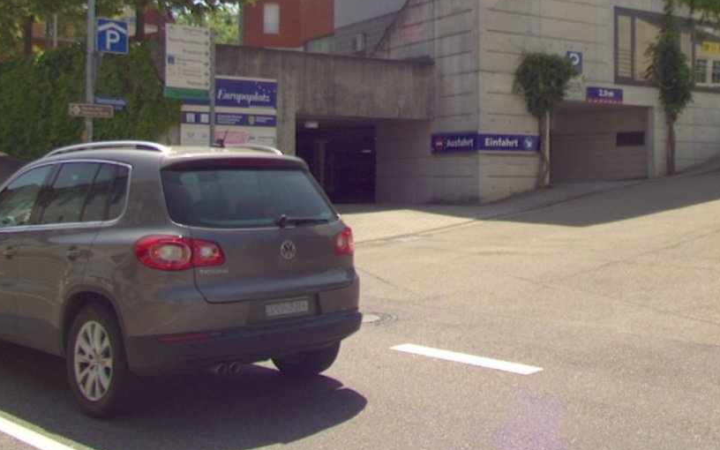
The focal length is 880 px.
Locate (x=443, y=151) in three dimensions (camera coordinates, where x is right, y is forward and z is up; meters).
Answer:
(2.15, 22.15, 1.82)

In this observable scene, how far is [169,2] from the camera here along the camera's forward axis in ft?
73.2

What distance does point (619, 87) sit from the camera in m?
23.2

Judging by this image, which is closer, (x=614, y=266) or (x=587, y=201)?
(x=614, y=266)

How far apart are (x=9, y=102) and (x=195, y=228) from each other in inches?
805

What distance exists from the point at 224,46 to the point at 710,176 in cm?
1230

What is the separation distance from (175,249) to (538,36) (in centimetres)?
1857

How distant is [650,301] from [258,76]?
12684 mm

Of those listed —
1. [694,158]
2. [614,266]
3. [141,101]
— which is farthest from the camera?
[694,158]

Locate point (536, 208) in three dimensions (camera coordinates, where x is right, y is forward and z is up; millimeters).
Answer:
(3882, 18988, 345)

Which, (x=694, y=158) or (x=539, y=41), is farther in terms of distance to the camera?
(x=694, y=158)

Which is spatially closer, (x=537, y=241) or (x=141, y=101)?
(x=537, y=241)

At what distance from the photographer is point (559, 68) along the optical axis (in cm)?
2127

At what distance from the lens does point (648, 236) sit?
13575 mm

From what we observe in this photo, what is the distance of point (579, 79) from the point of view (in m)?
22.5

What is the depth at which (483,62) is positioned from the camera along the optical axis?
2092 centimetres

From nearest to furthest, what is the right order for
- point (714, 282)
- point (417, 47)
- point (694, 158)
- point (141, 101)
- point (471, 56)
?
point (714, 282) → point (141, 101) → point (471, 56) → point (417, 47) → point (694, 158)

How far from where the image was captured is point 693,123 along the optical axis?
25017 mm

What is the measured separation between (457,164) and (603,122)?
23.2ft

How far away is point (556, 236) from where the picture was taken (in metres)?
14.3

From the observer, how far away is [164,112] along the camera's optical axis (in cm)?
1897

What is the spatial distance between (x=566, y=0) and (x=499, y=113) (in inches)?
146

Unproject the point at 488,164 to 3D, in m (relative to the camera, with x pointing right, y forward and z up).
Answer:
(3.14, 21.17, 1.44)
